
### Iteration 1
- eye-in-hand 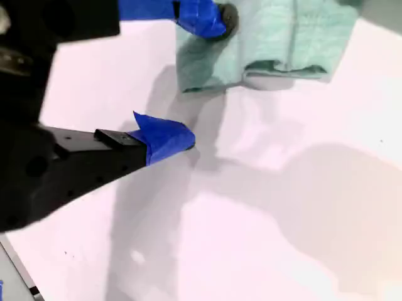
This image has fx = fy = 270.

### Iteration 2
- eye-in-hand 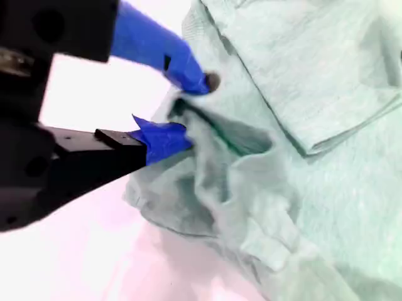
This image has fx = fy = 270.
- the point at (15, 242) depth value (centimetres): 26.1
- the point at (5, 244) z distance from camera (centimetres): 27.2
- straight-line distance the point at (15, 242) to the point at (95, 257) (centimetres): 12.6
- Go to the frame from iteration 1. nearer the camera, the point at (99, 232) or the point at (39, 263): point at (99, 232)
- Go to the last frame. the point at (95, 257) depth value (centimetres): 19.1
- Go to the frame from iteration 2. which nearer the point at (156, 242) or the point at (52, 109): point at (156, 242)
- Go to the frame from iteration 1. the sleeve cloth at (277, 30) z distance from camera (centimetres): 9.8
